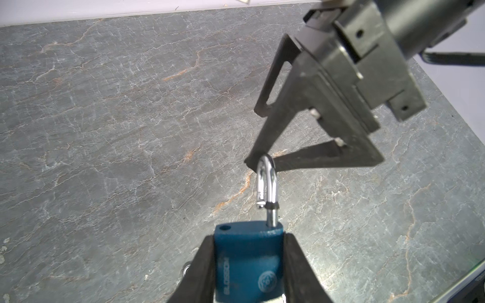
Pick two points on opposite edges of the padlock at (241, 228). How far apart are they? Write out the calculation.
Real size ≈ 3.6 cm
Edges: (215, 230), (282, 227)
Size in pixels = √((282 - 215)² + (230 - 227)²) = 67 px
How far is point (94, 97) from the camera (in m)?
0.319
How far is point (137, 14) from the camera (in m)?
0.410
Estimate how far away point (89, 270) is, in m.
0.232
